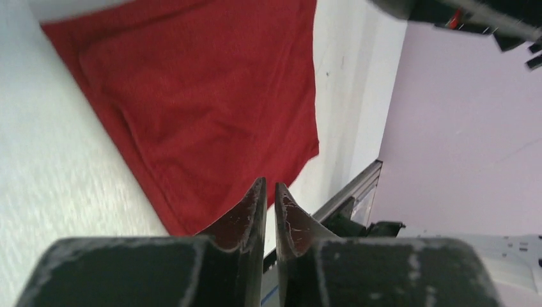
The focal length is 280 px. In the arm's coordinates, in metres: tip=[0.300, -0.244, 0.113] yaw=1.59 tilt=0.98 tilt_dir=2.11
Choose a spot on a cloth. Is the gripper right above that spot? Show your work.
Cloth: at (192, 68)
Going straight down, the gripper lands at: (168, 144)
Offset right in the image ≈ 0.034 m
Offset up in the image ≈ 0.049 m
Image right, in the arm's axes = (cos(yaw), sin(yaw)) = (cos(1.59), sin(1.59)) = (-0.019, 1.000)
Image up, in the arm's axes = (-sin(yaw), cos(yaw)) = (-1.000, -0.019)
Move = offset right × image right + offset up × image up = 0.034 × (-0.019, 1.000) + 0.049 × (-1.000, -0.019) = (-0.050, 0.033) m
Target = tip + move = (0.300, -0.244) + (-0.050, 0.033) = (0.250, -0.211) m
Distance to move = √((-0.050)² + 0.033²) = 0.060 m
Lined up (within 0.02 m)? 0.060 ≥ 0.02, so no
